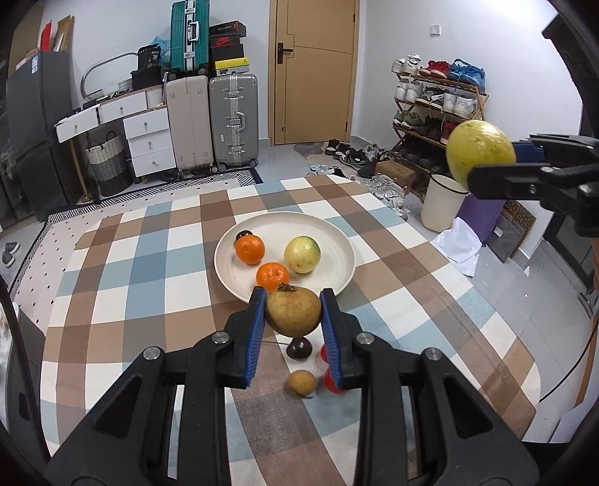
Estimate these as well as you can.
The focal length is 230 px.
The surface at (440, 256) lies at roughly 0.4 metres from the camera.
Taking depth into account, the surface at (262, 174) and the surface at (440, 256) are 1.7 metres apart.
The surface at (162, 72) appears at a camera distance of 1.4 metres.
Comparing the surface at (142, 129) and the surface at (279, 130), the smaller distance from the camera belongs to the surface at (142, 129).
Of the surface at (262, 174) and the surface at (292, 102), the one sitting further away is the surface at (292, 102).
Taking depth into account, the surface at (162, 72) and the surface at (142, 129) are 0.5 metres apart.
